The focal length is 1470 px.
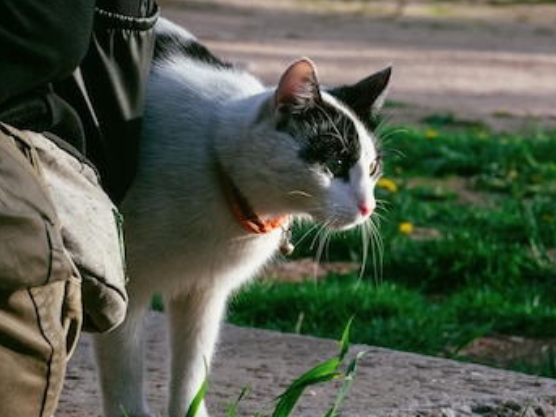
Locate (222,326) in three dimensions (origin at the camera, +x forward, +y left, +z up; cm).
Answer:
(342, 13, -28)

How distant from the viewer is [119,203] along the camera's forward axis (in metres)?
2.37

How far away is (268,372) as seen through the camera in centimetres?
298

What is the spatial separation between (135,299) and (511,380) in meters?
0.88

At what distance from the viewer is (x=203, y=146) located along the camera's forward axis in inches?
97.1

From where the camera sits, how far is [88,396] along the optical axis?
2.68 metres

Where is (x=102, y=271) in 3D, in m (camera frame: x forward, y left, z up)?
(1.86, 0.22, -0.08)

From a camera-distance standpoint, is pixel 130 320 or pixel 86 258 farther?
pixel 130 320

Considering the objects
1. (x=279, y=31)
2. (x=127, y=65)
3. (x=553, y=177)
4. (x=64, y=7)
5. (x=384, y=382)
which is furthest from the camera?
(x=279, y=31)

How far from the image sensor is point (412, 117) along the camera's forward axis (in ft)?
26.6

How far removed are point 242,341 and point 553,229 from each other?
2192 mm

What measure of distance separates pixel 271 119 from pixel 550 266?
2.37 metres

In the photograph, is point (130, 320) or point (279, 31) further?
point (279, 31)

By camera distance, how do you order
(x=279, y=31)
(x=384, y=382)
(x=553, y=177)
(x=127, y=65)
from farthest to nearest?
(x=279, y=31)
(x=553, y=177)
(x=384, y=382)
(x=127, y=65)

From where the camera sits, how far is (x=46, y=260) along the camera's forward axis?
66.1 inches

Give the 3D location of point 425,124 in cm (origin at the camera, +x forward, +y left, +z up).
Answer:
(783, -79, 45)

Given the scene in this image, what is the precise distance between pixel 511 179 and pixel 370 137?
3496 millimetres

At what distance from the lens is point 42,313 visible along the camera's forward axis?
1.71 m

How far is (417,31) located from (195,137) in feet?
37.0

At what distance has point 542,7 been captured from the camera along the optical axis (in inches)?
620

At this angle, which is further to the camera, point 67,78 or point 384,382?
point 384,382

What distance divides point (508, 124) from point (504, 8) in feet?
25.5

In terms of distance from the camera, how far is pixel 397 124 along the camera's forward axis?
24.7 ft
